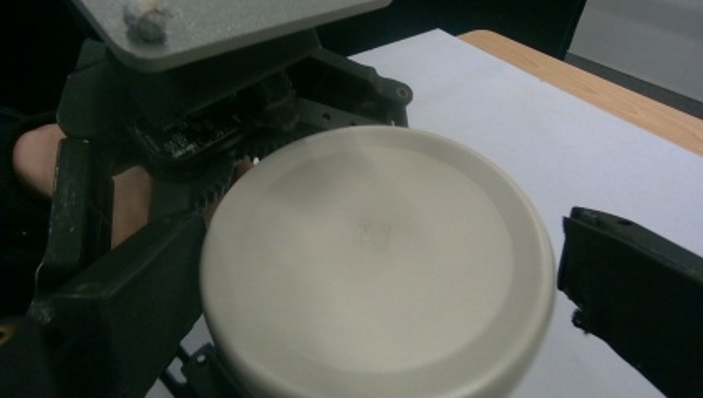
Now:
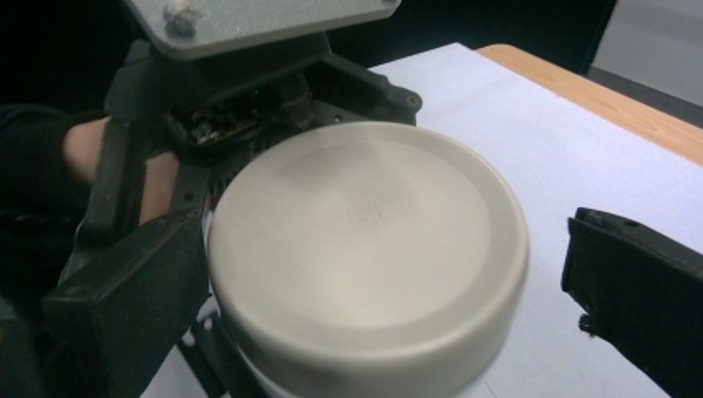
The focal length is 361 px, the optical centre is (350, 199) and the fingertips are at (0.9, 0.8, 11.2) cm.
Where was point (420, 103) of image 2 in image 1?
[410, 95]
